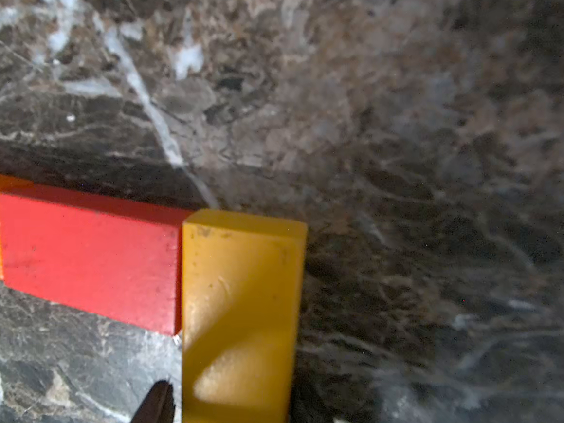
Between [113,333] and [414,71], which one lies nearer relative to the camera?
[414,71]

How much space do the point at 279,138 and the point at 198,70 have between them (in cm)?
2.7

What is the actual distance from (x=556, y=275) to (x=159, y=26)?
10.8cm

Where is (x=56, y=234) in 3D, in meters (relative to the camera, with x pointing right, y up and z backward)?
(-0.064, -0.006, -0.084)

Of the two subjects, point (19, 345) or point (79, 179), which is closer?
point (79, 179)

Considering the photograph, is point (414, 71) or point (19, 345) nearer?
point (414, 71)

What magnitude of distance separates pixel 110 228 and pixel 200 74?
45 millimetres

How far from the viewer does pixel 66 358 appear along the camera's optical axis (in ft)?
0.369

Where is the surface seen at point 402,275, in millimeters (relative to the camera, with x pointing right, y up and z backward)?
(29, -15, -87)

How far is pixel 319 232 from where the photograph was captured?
8.8cm

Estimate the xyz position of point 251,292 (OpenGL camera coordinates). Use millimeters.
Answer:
(-8, -18, -77)

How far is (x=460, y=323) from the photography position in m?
0.088

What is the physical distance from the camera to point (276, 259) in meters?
0.075

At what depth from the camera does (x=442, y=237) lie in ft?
0.276

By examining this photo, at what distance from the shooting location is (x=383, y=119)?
0.080 metres

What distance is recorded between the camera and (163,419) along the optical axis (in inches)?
3.07

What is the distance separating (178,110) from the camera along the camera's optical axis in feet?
0.282

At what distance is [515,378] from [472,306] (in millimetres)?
19

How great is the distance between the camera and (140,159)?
9.1cm

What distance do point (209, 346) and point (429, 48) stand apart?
81 millimetres

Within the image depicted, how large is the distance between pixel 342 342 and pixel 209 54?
7.9 centimetres
